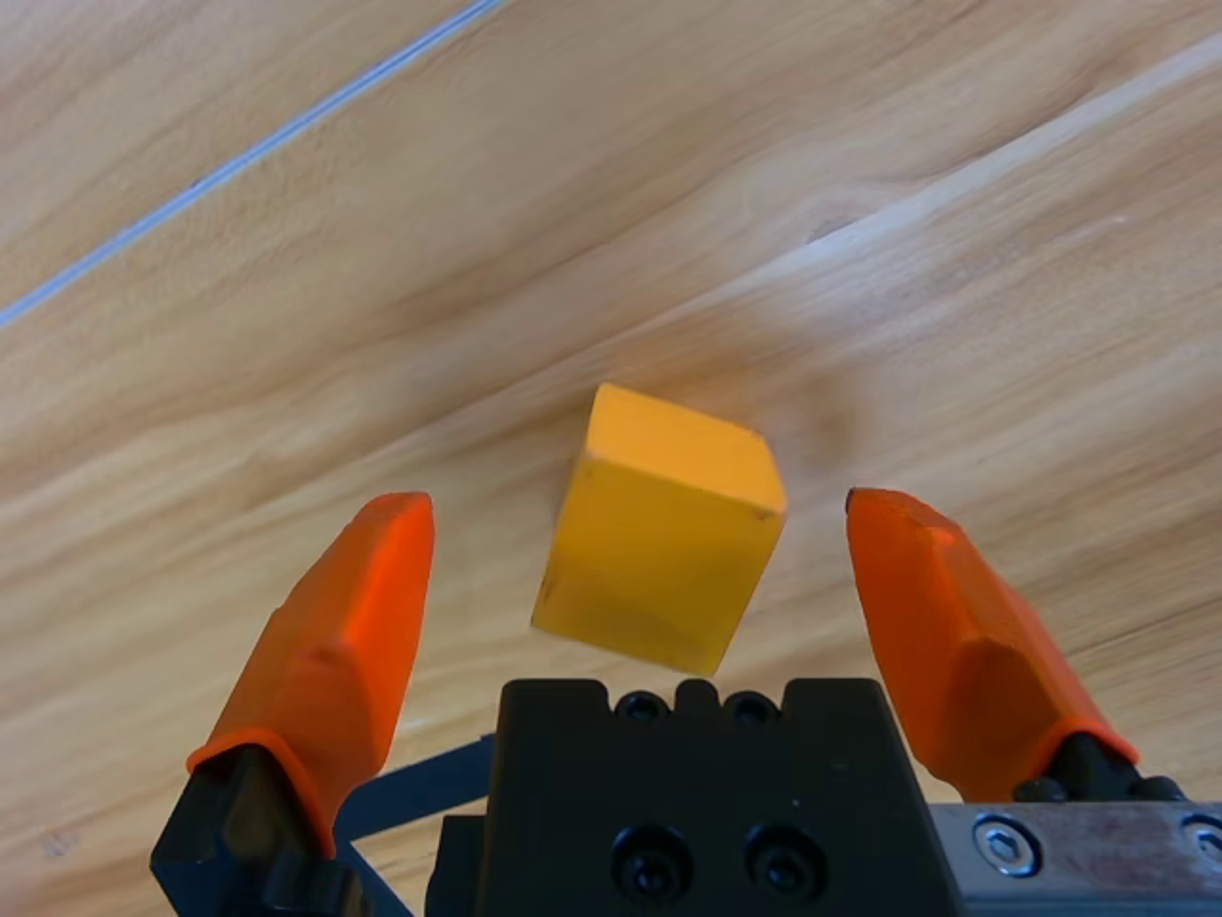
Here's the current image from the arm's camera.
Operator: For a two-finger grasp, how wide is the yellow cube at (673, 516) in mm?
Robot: around 37 mm
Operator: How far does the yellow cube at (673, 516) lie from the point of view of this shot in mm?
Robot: around 133 mm
